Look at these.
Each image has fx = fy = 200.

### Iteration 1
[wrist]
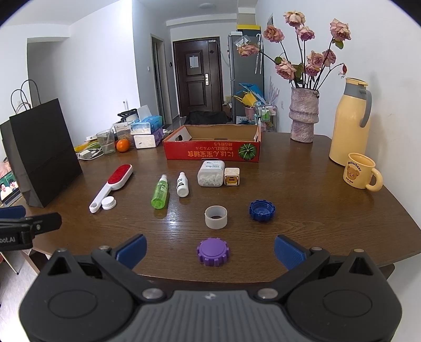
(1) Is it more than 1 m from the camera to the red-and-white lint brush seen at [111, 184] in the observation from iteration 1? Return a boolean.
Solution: False

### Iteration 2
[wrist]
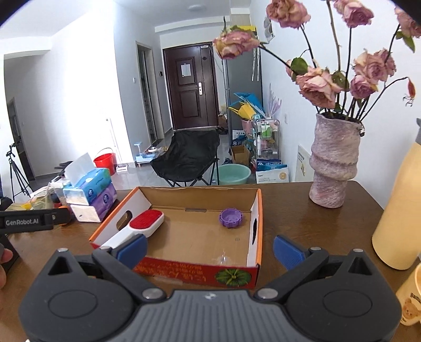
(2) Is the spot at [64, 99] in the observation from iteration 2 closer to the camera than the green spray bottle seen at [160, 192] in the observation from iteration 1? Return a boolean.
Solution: False

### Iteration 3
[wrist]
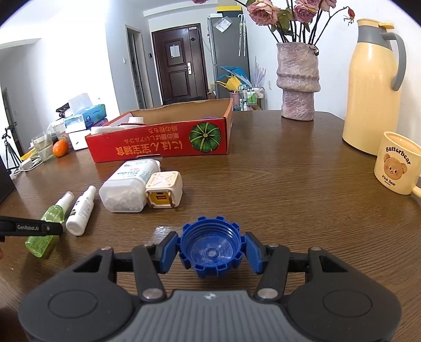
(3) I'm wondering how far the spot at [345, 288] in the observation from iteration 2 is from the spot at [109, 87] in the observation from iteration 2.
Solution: Approximately 3.005 m.
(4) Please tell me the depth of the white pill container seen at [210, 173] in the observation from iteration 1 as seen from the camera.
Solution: Approximately 0.499 m.
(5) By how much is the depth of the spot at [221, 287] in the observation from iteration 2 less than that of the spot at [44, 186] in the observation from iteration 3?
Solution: 0.053 m.
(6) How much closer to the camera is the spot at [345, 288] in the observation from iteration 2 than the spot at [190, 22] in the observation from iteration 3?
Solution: 3.223 m.
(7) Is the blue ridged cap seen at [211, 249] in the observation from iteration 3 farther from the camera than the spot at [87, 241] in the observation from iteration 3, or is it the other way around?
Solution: The spot at [87, 241] in the observation from iteration 3.
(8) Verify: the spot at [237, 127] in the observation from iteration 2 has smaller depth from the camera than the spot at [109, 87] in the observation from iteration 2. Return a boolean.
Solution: False
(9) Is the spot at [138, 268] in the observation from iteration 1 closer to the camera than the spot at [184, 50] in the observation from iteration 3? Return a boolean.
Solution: True
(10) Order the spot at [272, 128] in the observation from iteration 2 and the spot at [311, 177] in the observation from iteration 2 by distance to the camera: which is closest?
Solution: The spot at [311, 177] in the observation from iteration 2.
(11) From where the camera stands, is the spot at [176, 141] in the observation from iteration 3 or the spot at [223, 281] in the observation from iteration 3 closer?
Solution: The spot at [223, 281] in the observation from iteration 3.
